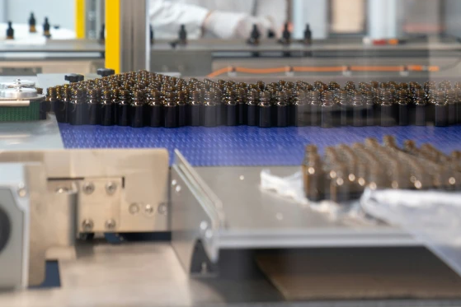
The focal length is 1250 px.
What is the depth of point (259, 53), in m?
3.147
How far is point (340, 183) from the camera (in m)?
1.427
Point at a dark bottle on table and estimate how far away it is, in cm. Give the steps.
Pixel: (312, 174)
Edges: (311, 144), (314, 200)
Size in the image = sqrt((314 - 311)^2 + (200 - 144)^2) = 56 px
Actual size ≈ 6.5 cm
Depth = focal length * actual size / size in the image = 1250 * 6.5 / 56 = 145.1 cm
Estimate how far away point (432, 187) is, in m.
1.430
